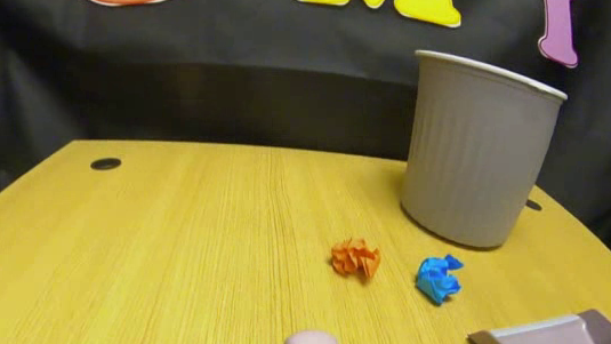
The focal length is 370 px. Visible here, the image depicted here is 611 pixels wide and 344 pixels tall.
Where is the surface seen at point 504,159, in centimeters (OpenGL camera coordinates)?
(20.9, 2.5, -33.9)

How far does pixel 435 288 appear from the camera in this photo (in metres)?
0.282

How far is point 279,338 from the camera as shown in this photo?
0.219 meters

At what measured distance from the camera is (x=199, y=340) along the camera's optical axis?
20.4cm

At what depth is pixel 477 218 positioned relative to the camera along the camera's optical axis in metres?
0.372

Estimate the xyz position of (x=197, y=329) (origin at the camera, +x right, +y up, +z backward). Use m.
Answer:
(-0.070, -0.120, -0.213)

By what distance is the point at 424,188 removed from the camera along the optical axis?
0.403 m

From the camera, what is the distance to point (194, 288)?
0.833ft

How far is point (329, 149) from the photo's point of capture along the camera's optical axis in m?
0.642

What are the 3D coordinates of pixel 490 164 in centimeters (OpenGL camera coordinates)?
(19.5, 1.9, -34.6)

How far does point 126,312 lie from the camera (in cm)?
21.4

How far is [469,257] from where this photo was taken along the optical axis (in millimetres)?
371

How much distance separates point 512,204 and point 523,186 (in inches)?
1.02
